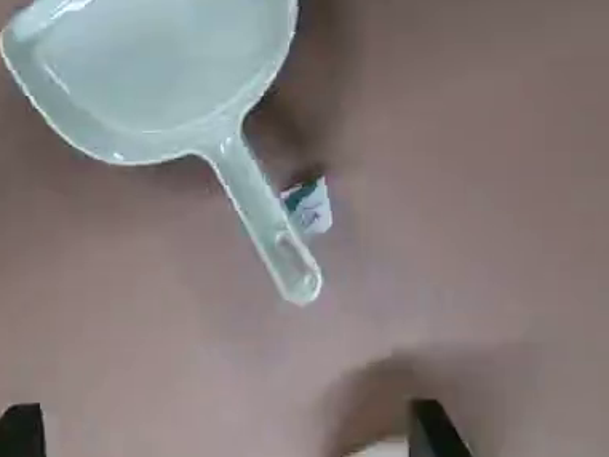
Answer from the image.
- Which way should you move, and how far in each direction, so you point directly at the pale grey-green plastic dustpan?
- Left by 0.083 m and up by 0.120 m
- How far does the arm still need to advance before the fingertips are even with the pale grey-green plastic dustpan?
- ~0.336 m
